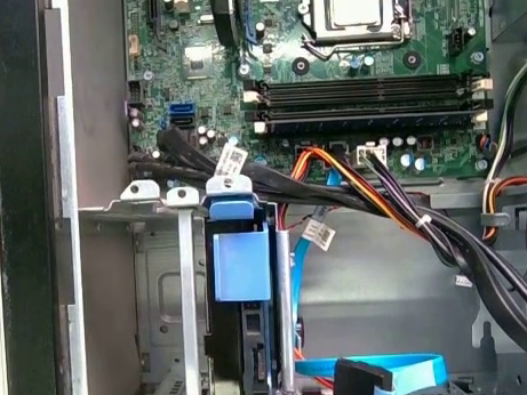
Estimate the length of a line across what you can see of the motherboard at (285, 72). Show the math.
True size ≈ 24.2 cm
Edge pixels: (128, 72), (486, 72)
Apparent size = 486 - 128 = 358 px
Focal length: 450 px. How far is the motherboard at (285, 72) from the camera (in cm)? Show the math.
Distance = focal length * true size / apparent size = 450 * 24.2 / 358 = 30.4 cm
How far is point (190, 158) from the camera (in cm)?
25.2
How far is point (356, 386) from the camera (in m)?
0.124
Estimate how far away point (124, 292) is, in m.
0.298
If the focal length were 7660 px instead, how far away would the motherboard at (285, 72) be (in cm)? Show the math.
Distance = focal length * true size / apparent size = 7660 * 24.2 / 358 = 517.8 cm
